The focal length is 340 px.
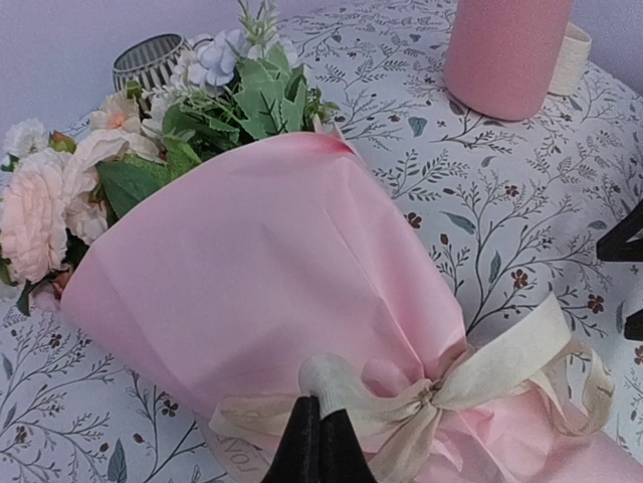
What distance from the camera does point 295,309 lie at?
157 millimetres

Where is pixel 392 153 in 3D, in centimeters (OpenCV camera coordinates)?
(6.7, -7.6, 30.2)

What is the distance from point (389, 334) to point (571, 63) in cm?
41.6

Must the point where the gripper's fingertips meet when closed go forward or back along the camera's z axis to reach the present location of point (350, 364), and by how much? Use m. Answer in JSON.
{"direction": "forward", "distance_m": 0.046}

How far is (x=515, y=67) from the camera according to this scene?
26.3 cm

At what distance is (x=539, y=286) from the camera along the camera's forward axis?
21.9 centimetres

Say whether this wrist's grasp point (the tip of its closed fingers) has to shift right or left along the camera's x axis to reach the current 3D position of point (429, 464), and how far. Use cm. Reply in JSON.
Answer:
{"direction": "right", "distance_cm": 5.0}

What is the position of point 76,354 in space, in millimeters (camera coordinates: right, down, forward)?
(-190, 92, 212)

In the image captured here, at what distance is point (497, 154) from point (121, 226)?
1.042ft

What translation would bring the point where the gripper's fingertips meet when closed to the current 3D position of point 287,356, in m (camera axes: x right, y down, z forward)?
(-0.015, 0.004, 0.059)

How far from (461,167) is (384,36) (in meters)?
0.284

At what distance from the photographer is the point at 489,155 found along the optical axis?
0.968 ft

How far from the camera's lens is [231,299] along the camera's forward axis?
0.520 ft

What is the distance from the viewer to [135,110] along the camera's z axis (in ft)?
0.877

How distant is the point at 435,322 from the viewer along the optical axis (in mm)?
150

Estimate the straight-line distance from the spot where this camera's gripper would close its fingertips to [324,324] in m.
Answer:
0.063

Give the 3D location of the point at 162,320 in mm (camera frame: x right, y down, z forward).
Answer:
(-79, 42, 158)

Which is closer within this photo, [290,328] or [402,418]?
[402,418]

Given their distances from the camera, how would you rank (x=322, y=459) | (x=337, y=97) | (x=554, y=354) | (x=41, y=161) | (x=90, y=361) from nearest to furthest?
(x=322, y=459), (x=554, y=354), (x=41, y=161), (x=90, y=361), (x=337, y=97)

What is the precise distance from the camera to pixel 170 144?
0.193 meters

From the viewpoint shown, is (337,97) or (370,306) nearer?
(370,306)

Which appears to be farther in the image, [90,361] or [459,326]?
[90,361]

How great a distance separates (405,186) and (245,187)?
0.507 feet

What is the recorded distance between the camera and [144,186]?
0.587 ft

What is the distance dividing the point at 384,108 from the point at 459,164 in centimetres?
10.5

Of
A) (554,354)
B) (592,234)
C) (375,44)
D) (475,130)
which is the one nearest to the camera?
(554,354)

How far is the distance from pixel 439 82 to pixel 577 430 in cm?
37.7
